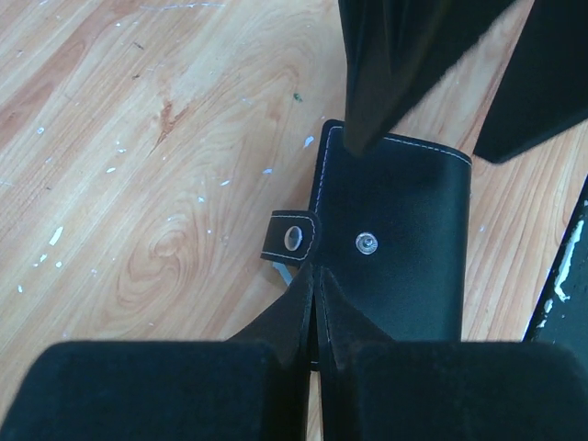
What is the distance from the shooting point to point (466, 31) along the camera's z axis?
79 millimetres

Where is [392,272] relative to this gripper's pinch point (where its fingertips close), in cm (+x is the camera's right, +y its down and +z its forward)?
(3.1, 0.1, 1.1)

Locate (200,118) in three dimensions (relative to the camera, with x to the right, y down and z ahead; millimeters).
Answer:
(-47, -51, 203)

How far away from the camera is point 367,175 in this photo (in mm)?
169

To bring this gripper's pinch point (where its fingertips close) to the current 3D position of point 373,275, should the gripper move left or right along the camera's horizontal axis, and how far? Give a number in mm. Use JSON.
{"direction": "right", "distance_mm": 23}

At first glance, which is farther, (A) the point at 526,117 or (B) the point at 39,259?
(B) the point at 39,259

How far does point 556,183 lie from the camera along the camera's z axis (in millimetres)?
200

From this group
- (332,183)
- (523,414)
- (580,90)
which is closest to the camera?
(523,414)

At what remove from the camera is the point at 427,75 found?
0.300 ft

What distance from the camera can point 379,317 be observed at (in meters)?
0.155

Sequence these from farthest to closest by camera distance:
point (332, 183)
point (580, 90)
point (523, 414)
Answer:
point (332, 183) > point (580, 90) > point (523, 414)

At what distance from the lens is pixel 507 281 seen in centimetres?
18.6

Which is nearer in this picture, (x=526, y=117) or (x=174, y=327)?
(x=526, y=117)

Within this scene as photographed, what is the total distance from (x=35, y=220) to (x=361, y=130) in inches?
6.12

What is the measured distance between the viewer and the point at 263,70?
0.212m

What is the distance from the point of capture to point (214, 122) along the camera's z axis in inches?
7.99

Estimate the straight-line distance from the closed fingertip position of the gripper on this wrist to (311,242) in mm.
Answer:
12

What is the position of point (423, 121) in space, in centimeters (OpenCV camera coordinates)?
(6.9, -5.2, 20.7)

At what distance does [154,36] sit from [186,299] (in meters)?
0.140

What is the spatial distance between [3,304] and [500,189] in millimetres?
239

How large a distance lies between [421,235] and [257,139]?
0.093 meters

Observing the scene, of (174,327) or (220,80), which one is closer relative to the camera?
(174,327)

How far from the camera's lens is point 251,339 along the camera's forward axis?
81 mm

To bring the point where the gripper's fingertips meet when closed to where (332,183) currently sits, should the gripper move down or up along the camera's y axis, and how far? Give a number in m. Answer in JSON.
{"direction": "up", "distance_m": 0.036}

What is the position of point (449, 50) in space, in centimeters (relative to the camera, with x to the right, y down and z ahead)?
(3.4, -3.7, 8.4)

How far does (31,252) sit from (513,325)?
224mm

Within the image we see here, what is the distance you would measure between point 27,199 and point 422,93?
0.595 ft
